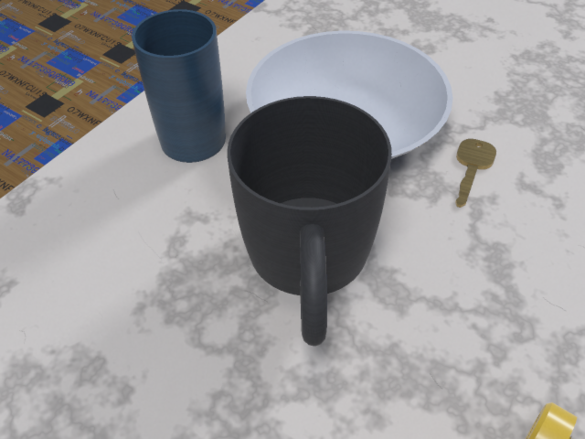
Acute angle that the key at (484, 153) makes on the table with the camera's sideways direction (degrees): 67 deg
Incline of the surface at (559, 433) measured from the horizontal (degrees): 3 deg
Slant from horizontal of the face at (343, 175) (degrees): 85 deg
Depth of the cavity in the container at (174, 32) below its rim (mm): 70 mm
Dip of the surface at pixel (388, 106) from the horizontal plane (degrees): 0 deg
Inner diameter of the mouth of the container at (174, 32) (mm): 39 mm
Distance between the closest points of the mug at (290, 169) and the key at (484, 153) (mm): 52 mm
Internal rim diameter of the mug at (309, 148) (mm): 68 mm
